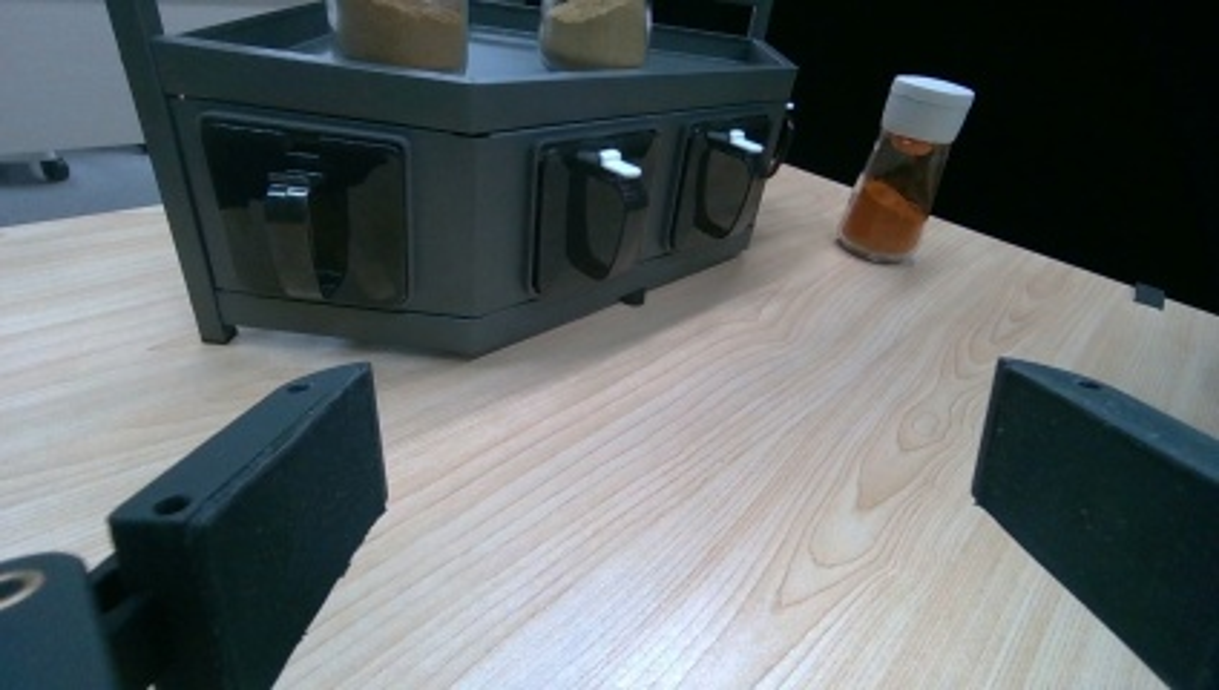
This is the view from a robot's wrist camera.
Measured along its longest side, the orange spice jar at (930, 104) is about 15.5 centimeters.
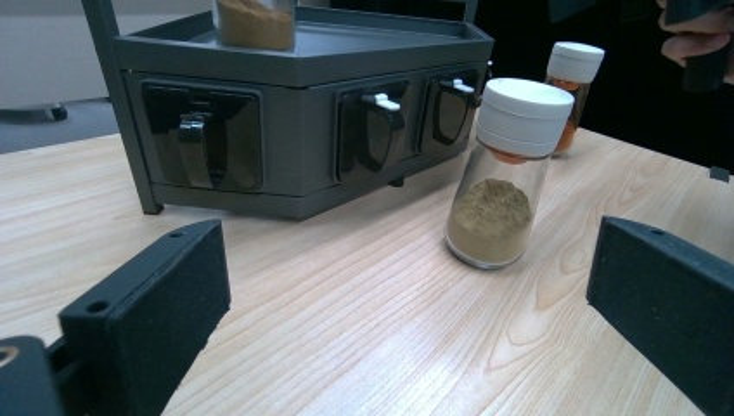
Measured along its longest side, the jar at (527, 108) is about 15.6 centimeters.
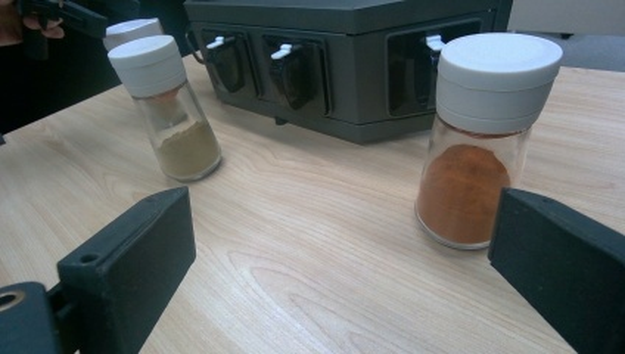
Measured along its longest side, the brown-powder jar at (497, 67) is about 15.2 centimeters.
